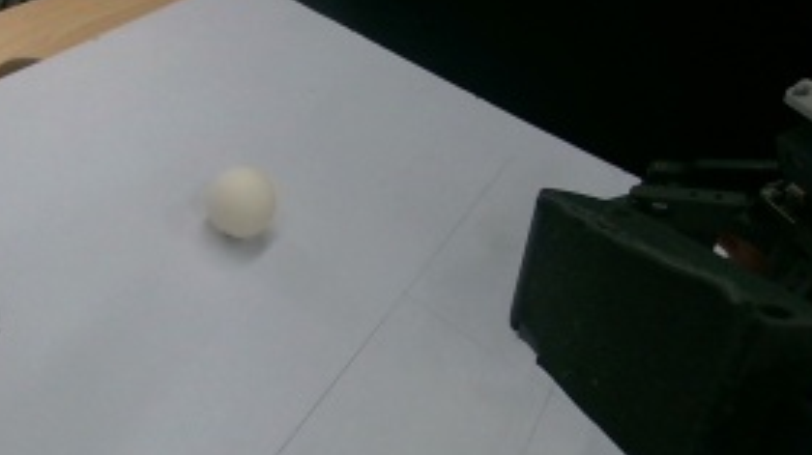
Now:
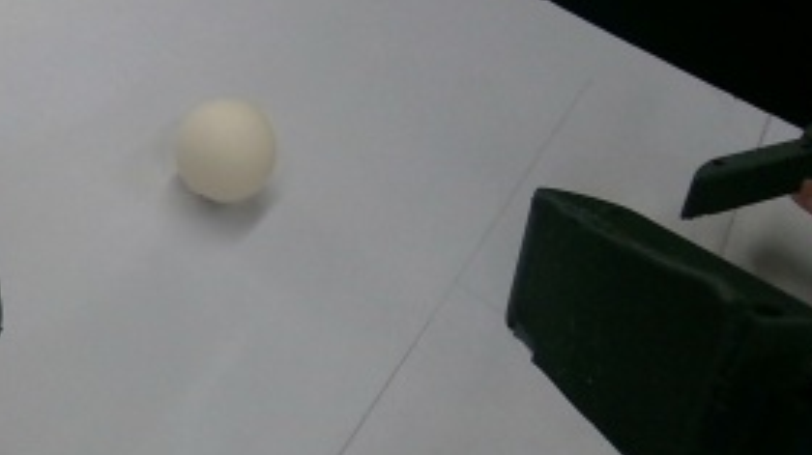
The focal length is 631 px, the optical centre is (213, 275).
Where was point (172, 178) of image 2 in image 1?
[202, 221]
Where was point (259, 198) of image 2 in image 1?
[264, 236]
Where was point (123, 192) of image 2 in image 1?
[169, 230]
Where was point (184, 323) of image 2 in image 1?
[213, 314]
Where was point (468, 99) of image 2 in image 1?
[416, 171]
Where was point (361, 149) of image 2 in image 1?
[336, 204]
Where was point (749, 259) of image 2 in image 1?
hidden
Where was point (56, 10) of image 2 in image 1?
[116, 107]
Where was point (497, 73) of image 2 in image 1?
[439, 152]
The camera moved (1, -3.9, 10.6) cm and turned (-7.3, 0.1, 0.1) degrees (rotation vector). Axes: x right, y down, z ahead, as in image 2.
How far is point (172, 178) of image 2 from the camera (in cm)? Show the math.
In image 1: (202, 221)
Lens distortion: small
Corrected for the turn = (202, 221) rotated by (7.3, -0.1, -0.1) degrees = (201, 139)
Shift in y = 139 - 178 = -39 px
Pixels from centre = 139 - 275 = -136 px
Depth = (focal length * move down - pixels from centre * move ahead) / shift = (631 * (-3.9) - (-136) * 10.6) / (-39) = (-2460.9 - (-1441.6)) / (-39) = -1019.3 / (-39) = 26.1 cm
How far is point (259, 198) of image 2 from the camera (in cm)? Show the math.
In image 1: (264, 236)
Lens distortion: small
Corrected for the turn = (264, 236) rotated by (7.3, -0.1, -0.1) degrees = (264, 154)
Shift in y = 154 - 198 = -44 px
Pixels from centre = 154 - 275 = -121 px
Depth = (focal length * move down - pixels from centre * move ahead) / shift = (631 * (-3.9) - (-121) * 10.6) / (-44) = (-2460.9 - (-1282.6)) / (-44) = -1178.3 / (-44) = 26.8 cm
